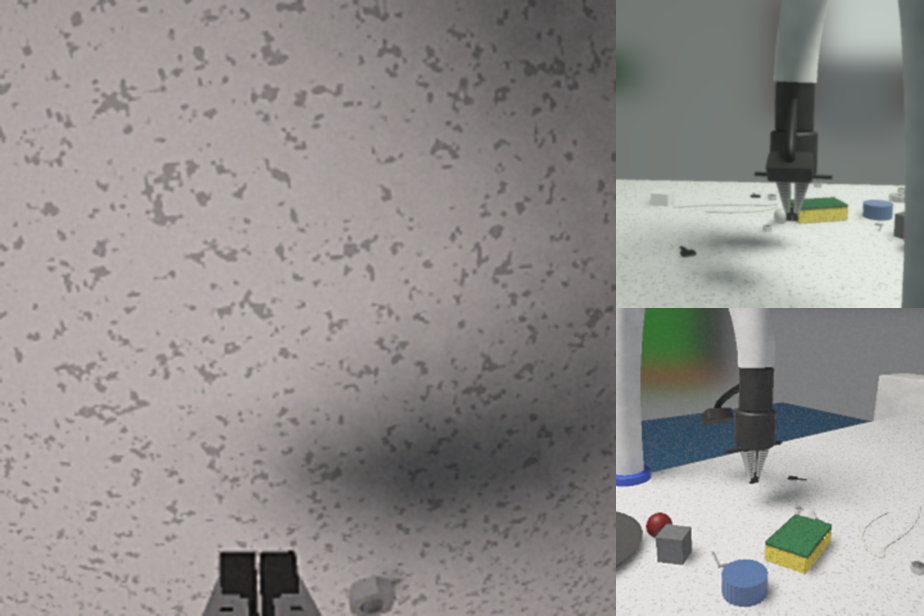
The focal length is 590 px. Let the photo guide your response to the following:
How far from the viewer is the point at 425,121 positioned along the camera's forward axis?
0.430 feet

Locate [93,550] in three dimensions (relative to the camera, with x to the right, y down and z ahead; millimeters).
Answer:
(-74, 85, 182)

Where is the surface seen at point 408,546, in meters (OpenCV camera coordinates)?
(0.039, 0.085, 0.199)

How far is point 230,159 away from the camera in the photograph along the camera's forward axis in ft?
0.424

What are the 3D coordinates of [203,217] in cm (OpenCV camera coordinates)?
(-2.4, -2.2, 13.4)

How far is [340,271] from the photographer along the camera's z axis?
0.478 ft

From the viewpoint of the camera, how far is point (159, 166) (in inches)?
5.02

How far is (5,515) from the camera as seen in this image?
6.71 inches

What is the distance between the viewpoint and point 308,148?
131 mm

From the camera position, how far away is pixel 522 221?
0.478 feet

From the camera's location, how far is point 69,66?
0.373 feet

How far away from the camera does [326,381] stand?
0.526 feet
